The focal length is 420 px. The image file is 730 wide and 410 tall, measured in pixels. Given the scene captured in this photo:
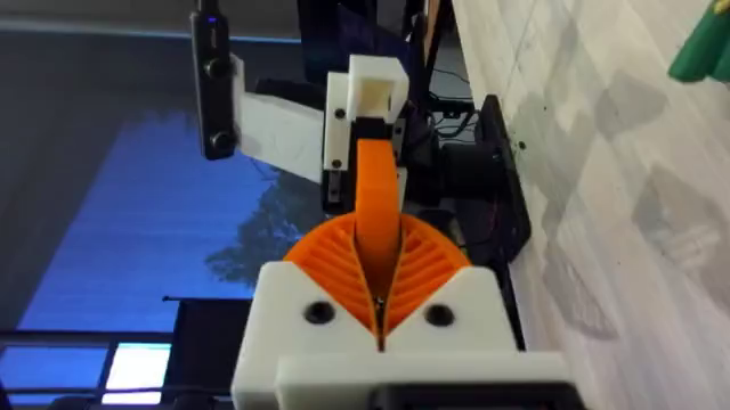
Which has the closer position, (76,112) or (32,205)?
(32,205)

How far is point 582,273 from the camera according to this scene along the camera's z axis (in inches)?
12.24

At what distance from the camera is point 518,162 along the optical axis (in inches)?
17.16

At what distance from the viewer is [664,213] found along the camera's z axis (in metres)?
0.230

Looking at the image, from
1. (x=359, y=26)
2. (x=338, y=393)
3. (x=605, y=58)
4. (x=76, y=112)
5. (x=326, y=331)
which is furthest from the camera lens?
(x=76, y=112)

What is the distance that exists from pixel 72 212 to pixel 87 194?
147mm

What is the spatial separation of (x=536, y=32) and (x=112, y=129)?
336.5 centimetres

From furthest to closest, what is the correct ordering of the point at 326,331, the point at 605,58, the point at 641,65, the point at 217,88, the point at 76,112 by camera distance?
the point at 76,112 > the point at 217,88 > the point at 605,58 > the point at 641,65 > the point at 326,331

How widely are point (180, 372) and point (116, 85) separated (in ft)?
7.775

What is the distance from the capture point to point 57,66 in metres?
3.285

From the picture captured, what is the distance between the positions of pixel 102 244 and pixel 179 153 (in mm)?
786

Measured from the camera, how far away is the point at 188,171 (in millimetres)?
2937

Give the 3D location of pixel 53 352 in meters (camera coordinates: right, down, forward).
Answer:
(-1.839, 0.894, 2.414)

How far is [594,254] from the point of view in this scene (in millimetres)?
295

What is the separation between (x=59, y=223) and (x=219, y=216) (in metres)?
1.007

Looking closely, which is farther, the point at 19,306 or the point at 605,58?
the point at 19,306

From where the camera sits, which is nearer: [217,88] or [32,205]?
[217,88]

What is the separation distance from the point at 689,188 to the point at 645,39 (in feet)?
0.325

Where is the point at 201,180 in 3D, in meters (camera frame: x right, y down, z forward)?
(-1.179, -0.128, 2.912)

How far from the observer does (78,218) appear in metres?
2.725

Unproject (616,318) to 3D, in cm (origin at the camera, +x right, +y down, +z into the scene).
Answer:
(15.9, 7.8, 26.9)

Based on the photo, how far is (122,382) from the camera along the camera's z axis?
7.877 feet

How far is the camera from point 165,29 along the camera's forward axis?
3.514m
